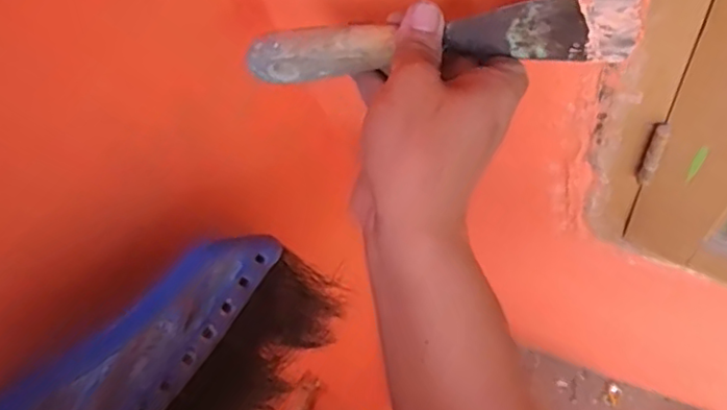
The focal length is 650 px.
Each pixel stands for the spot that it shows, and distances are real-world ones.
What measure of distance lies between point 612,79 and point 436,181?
155 mm

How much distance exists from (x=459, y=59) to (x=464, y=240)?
0.366 ft

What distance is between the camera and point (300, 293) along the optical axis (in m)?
0.492

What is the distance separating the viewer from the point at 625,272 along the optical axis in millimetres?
1215

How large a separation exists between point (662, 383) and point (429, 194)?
1128 mm

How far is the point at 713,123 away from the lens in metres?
0.346

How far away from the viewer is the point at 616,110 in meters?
0.380

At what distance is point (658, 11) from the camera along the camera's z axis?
291 millimetres

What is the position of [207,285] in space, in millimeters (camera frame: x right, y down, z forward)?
(-86, 45, 406)

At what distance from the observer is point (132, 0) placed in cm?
38.1

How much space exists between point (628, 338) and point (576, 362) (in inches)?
4.47

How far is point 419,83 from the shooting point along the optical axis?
27.7 centimetres

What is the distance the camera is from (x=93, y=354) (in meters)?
0.354

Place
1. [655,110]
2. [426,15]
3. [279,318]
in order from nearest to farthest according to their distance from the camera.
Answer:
[426,15]
[655,110]
[279,318]

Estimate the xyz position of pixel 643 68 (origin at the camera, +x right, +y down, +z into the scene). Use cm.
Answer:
(15.5, -7.5, 33.3)

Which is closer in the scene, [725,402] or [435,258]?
[435,258]

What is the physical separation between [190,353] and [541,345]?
1.028 m

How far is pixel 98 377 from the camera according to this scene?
36.4 centimetres

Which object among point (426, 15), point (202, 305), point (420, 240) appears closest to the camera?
point (420, 240)

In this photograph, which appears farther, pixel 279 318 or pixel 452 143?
pixel 279 318

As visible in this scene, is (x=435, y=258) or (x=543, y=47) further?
(x=543, y=47)

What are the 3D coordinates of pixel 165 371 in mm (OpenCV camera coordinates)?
(-107, 92, 403)

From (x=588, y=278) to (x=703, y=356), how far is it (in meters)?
0.254
